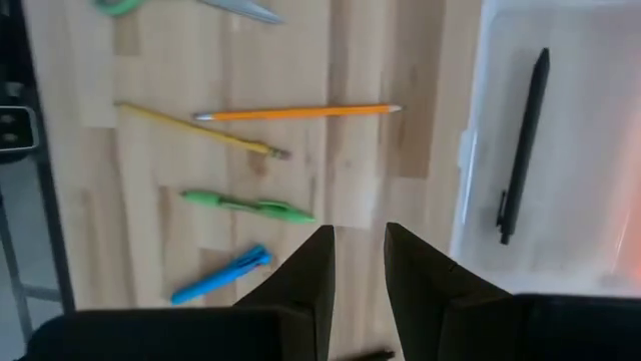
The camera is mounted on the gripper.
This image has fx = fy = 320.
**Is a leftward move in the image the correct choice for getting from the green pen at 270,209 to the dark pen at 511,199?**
No.

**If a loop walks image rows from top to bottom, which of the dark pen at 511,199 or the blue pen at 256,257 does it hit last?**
The blue pen.

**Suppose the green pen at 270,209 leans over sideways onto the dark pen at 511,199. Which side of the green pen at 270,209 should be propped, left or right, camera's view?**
Right.

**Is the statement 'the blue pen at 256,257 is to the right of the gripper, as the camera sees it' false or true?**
False.

